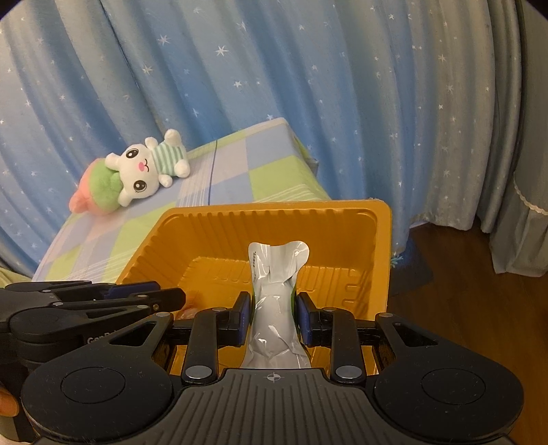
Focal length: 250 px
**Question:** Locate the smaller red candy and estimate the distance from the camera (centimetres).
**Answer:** I don't see any smaller red candy in this image.

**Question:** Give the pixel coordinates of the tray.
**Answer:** 380,239

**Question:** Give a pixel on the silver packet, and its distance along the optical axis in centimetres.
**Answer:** 274,301, 13 cm

